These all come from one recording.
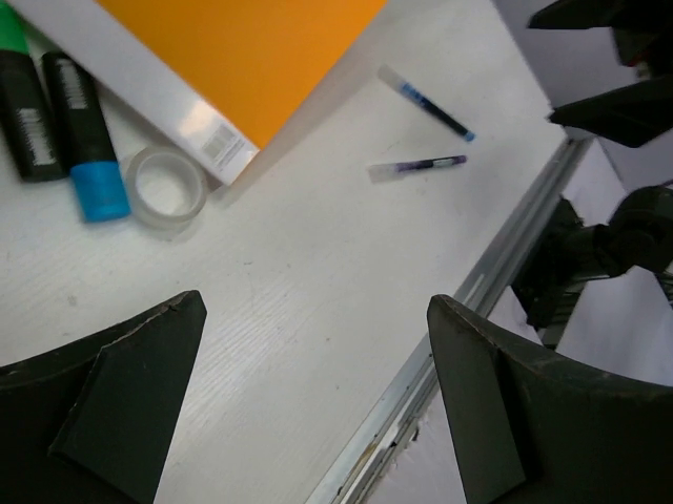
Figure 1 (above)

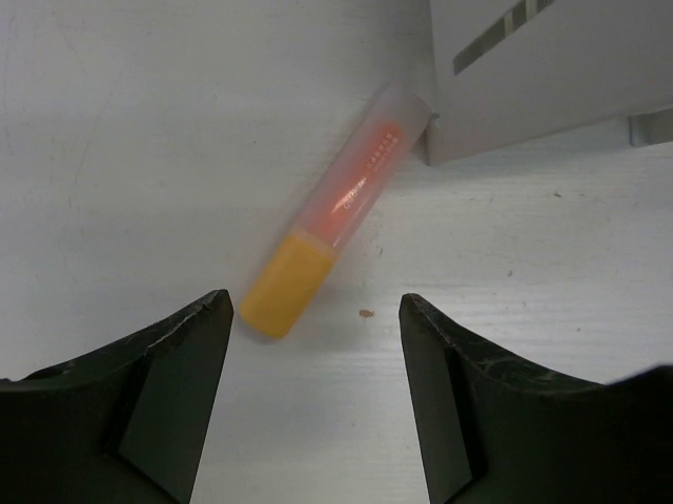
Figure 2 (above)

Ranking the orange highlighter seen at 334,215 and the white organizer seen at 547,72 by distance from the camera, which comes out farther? Probably the orange highlighter.
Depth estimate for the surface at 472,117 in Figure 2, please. 13.9 cm.
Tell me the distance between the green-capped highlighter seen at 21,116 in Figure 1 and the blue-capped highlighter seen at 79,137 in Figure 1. About 2.8 cm, straight-line.
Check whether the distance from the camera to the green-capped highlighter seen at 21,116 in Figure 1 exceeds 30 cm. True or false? false
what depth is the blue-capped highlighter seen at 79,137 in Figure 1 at I'd say 23.9 cm.
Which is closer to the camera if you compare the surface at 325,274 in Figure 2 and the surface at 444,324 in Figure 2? The surface at 444,324 in Figure 2 is the nearer one.
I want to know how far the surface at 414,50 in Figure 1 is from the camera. Estimated at 46.1 cm.
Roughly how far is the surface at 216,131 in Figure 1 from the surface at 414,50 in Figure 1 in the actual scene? My estimate is 29.0 cm.
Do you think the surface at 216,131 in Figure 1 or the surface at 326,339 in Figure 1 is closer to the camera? The surface at 216,131 in Figure 1 is closest.
